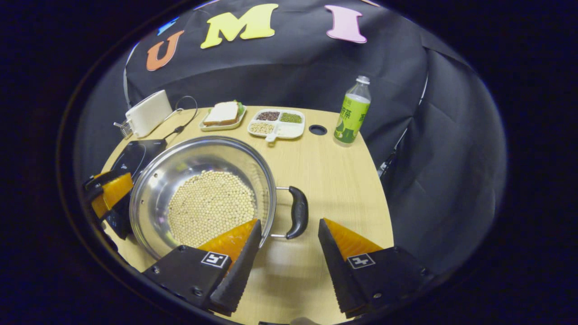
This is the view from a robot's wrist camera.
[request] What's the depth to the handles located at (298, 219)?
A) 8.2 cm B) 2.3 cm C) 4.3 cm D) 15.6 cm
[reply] D
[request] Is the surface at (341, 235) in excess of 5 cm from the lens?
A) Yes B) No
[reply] A
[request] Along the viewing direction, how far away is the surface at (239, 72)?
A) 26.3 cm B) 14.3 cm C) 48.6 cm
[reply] C
